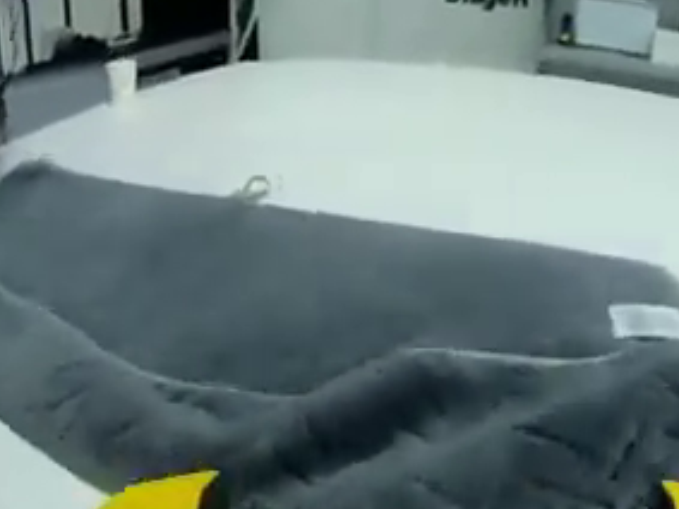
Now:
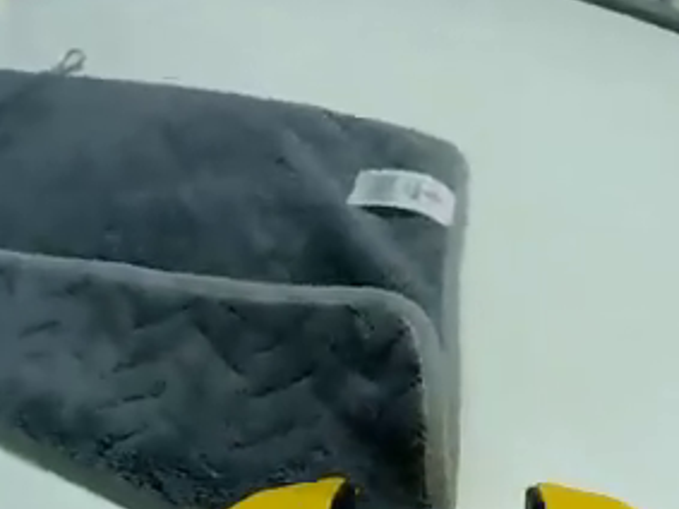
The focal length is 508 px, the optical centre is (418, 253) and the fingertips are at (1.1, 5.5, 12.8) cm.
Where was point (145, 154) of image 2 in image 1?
[394, 297]
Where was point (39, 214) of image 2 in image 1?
[297, 359]
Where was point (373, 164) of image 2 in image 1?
[617, 298]
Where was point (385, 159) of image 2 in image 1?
[626, 294]
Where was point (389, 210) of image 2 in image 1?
[648, 337]
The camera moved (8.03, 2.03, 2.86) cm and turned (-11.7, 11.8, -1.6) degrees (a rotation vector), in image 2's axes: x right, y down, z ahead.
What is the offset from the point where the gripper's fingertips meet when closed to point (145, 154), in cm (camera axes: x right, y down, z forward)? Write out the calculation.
Match in image 1: (394, 297)
Lens distortion: too large to triangulate
Estimated depth ≈ 24.8 cm
Right of the camera ≈ -15.1 cm
Down from the camera ≈ -5.5 cm
Offset = (right, down, depth) - fingertips = (-15.1, -5.5, 24.8) - (1.1, 5.5, 12.8) = (-16.2, -11.0, 12.0) cm
Between the fingers? no
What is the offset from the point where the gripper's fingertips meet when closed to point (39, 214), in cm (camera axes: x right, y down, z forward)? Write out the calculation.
Match in image 1: (297, 359)
Lens distortion: too large to triangulate
Estimated depth ≈ 19.8 cm
Right of the camera ≈ -18.6 cm
Down from the camera ≈ -1.9 cm
Offset = (right, down, depth) - fingertips = (-18.6, -1.9, 19.8) - (1.1, 5.5, 12.8) = (-19.7, -7.4, 7.0) cm
Between the fingers? no
